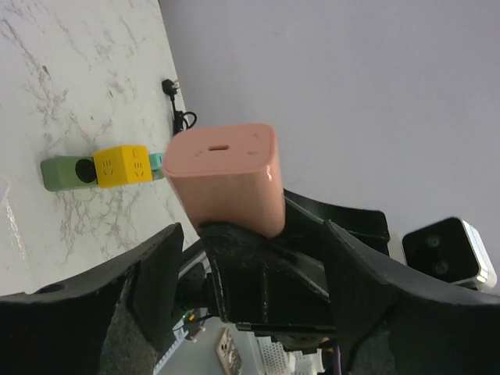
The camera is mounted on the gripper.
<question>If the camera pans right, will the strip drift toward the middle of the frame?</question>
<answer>no</answer>
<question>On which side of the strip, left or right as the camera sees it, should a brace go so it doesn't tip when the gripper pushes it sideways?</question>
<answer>left</answer>
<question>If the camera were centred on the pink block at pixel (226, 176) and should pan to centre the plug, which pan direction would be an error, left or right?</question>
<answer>right</answer>
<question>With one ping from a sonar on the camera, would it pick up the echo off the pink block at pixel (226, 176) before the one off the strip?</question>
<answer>yes</answer>
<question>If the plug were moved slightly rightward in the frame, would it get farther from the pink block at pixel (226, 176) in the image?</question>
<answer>no</answer>
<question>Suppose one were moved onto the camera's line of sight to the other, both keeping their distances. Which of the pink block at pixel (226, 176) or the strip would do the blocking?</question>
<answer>the pink block</answer>
